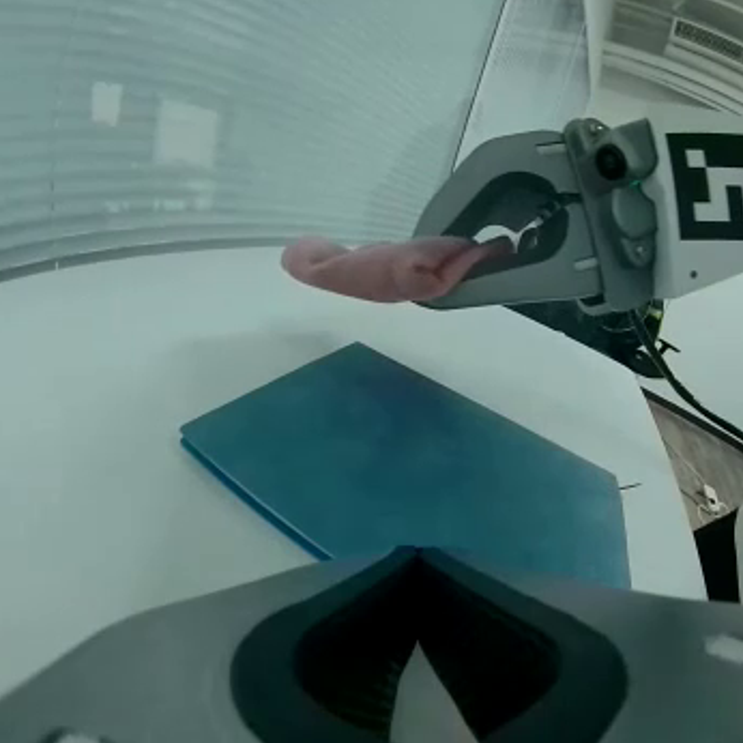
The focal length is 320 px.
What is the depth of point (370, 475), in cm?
14.6
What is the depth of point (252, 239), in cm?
45.5
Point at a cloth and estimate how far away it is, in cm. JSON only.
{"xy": [359, 269], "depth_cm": 14.5}
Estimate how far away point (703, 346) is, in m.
2.40
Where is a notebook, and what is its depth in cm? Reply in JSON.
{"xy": [409, 473], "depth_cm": 15.4}
